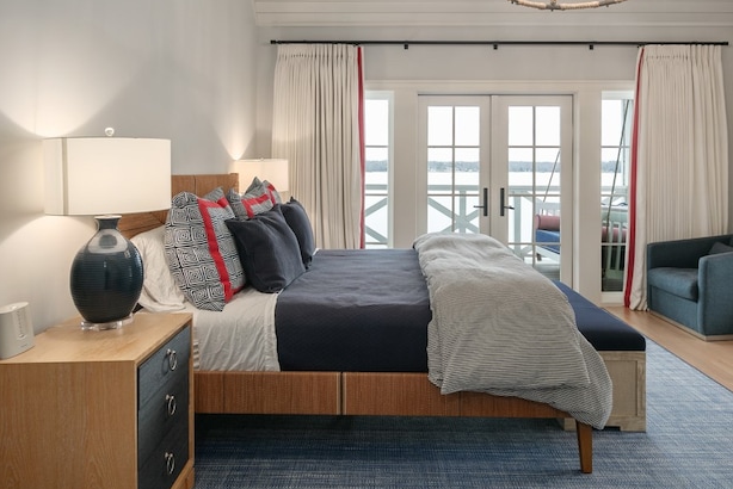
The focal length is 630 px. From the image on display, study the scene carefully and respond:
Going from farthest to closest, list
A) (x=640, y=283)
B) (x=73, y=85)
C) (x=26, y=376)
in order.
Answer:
(x=640, y=283)
(x=73, y=85)
(x=26, y=376)

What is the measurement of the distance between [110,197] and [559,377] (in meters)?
1.71

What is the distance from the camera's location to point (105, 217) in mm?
2081

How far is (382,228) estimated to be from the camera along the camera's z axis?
5.78m

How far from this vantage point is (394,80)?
18.0 ft

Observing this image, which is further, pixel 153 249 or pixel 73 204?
pixel 153 249

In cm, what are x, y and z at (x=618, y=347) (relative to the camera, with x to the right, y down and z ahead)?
(107, 44, 266)

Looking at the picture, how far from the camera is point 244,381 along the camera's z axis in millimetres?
2516

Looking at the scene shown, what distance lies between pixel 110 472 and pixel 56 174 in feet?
2.97

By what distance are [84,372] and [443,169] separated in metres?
4.36

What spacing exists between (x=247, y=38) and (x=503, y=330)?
12.3ft

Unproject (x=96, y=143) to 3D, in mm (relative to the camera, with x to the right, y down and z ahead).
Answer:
(-834, -311, 1946)

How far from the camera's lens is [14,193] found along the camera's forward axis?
6.54 ft

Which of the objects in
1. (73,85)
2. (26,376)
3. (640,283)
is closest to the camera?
(26,376)

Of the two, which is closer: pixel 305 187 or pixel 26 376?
pixel 26 376

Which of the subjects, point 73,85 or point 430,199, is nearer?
point 73,85

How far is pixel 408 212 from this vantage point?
5.62 metres

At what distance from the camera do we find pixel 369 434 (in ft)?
9.10

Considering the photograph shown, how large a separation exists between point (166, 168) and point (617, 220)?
4.62 metres

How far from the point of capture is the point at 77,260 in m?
1.99

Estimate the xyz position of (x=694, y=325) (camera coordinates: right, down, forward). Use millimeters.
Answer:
(2370, 583, 4537)

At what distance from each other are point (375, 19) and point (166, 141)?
3.67 m

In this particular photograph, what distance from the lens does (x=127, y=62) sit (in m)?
2.83
